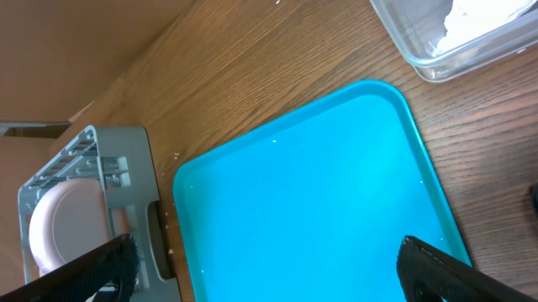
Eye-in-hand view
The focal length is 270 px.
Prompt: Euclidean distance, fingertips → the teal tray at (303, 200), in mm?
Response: 284 millimeters

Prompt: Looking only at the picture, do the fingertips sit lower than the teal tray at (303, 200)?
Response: yes

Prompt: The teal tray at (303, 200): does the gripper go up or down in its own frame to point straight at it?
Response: down

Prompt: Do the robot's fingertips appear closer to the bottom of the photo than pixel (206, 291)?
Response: no

